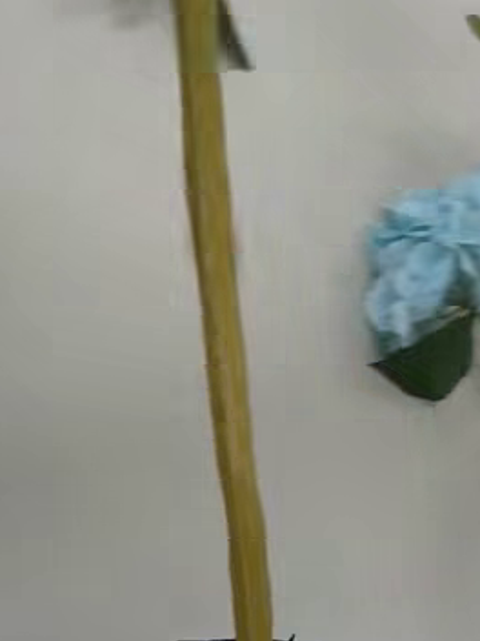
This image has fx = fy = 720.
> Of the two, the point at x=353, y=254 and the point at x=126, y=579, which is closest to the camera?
the point at x=126, y=579
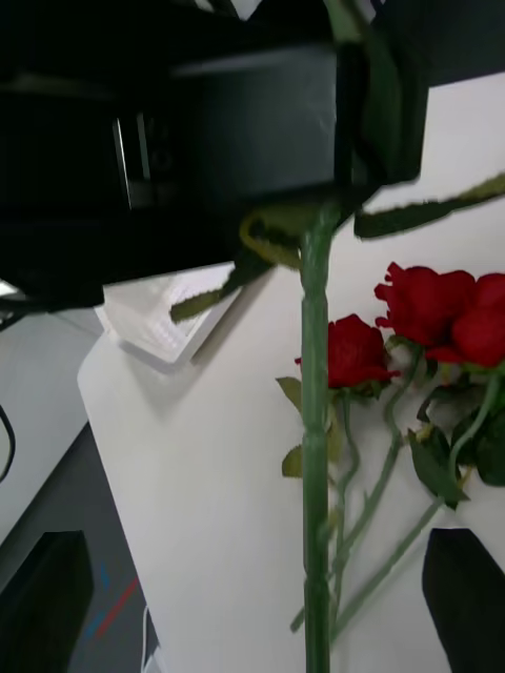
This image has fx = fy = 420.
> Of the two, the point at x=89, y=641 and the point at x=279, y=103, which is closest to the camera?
the point at x=279, y=103
